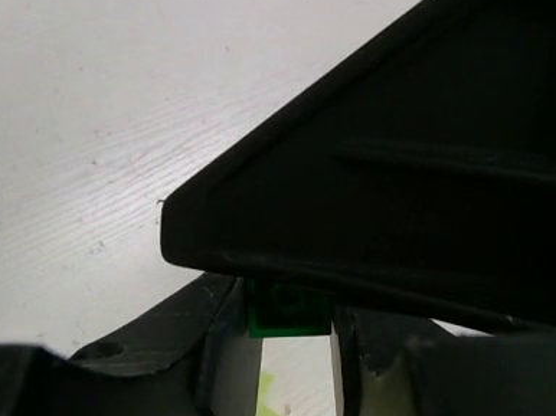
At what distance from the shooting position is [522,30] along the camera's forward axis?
0.09m

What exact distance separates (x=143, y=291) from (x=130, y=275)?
0.01 meters

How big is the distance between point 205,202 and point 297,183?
17 mm

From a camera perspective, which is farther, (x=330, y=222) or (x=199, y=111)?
(x=199, y=111)

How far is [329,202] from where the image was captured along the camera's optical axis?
0.319 ft

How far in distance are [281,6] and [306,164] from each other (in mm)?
360

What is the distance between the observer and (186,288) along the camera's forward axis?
0.11m

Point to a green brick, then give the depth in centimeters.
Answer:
(285,311), 12.0 centimeters

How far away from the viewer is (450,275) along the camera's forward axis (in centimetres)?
9.5

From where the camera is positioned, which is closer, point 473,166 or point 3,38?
point 473,166

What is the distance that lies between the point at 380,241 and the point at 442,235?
0.01 meters

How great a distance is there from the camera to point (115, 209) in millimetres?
350

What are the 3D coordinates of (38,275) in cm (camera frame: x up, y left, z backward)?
(-3.8, 13.5, -32.8)

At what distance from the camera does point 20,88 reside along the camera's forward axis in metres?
0.35

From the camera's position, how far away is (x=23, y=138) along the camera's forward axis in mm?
344

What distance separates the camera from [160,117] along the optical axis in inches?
14.70

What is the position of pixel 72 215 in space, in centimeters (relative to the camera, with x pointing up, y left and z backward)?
(-0.4, 12.1, -34.2)

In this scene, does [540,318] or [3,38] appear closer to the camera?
[540,318]
